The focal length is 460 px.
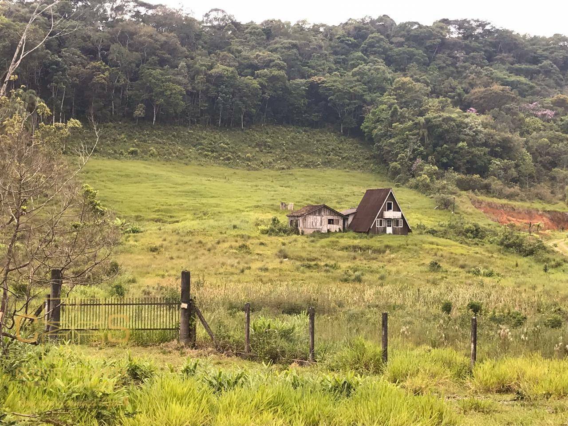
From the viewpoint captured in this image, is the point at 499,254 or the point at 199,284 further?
the point at 499,254

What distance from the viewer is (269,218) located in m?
44.2

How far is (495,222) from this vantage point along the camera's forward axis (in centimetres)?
5328

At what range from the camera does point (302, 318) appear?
12375 mm

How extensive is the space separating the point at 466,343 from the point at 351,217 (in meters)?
34.9

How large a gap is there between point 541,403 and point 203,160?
71.0m

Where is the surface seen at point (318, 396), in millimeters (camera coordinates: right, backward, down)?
(466, -6199, 2455)

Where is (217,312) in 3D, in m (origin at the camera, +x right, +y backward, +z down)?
(-1.93, -13.51, 2.90)

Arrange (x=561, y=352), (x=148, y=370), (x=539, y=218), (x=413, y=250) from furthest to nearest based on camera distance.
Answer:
(x=539, y=218) > (x=413, y=250) > (x=561, y=352) > (x=148, y=370)

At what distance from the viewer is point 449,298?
61.1 feet

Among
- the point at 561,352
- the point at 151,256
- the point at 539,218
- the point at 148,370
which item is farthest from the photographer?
the point at 539,218

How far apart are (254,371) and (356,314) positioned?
23.1 feet

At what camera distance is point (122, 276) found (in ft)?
76.6

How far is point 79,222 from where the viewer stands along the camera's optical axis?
30.7ft

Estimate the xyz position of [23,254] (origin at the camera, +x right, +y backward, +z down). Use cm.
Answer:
(-712, -1265, 114)

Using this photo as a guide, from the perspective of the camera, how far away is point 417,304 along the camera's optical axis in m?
17.4

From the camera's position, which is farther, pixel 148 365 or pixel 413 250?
pixel 413 250

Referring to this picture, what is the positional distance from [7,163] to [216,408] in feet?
13.7

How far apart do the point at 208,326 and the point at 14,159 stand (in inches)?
270

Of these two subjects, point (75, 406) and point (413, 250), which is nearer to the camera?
point (75, 406)

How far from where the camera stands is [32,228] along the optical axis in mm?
5711

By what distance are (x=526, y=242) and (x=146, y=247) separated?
97.4 feet

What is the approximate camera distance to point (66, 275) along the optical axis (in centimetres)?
893
